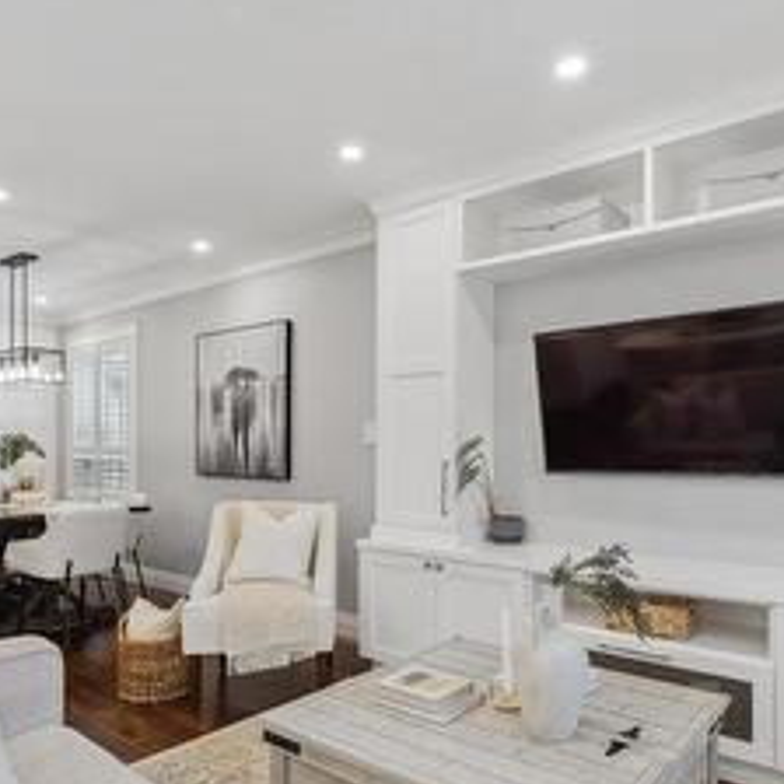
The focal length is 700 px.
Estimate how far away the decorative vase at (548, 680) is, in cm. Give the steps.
Edges: (547, 605), (558, 740)
Actual size ≈ 32.7 cm
Size in pixels = √((558 − 547)² + (740 − 605)²) = 135 px
Depth = focal length × actual size / size in pixels = 700 × 32.7 / 135 = 169.6 cm
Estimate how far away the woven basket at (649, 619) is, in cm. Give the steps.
Edges: (605, 613), (697, 619)
Actual size ≈ 35.7 cm
Size in pixels = √((697 − 605)² + (619 − 613)²) = 92 px
Depth = focal length × actual size / size in pixels = 700 × 35.7 / 92 = 271.6 cm
